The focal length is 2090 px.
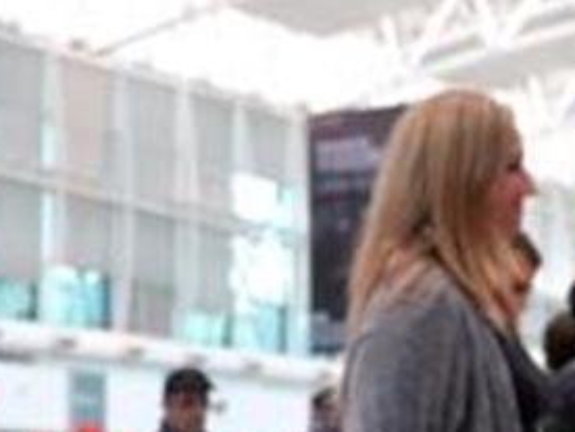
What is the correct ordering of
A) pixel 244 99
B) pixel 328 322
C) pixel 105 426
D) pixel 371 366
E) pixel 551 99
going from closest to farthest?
pixel 371 366
pixel 328 322
pixel 105 426
pixel 244 99
pixel 551 99

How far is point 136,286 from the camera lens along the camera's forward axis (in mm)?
30118

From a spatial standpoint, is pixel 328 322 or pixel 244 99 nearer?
pixel 328 322

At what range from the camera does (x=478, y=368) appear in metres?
3.16

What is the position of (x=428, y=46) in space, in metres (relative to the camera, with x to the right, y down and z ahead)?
(2.35, -2.82, 35.01)

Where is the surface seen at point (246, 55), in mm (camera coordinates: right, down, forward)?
(-647, -2563, 33565)

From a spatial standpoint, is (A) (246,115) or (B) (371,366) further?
(A) (246,115)

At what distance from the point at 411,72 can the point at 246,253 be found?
4.81 meters

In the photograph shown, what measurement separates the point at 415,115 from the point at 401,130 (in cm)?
6

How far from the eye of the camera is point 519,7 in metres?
35.2

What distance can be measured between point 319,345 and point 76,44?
49.9 feet

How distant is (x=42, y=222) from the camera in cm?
2834

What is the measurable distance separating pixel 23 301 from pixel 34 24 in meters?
3.79

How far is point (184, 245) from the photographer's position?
31.0 meters

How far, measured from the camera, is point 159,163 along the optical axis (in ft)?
101

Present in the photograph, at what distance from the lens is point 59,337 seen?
27.6 meters

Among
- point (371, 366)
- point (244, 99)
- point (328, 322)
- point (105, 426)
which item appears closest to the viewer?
point (371, 366)

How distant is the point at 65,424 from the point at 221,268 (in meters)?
5.67

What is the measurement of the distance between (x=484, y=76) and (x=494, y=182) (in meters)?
32.5

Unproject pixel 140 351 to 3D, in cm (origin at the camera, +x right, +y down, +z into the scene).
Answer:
(-205, 189, 2918)

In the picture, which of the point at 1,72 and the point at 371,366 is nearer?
the point at 371,366

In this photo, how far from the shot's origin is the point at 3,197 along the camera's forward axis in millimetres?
27641

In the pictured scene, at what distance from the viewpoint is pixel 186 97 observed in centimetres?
3126
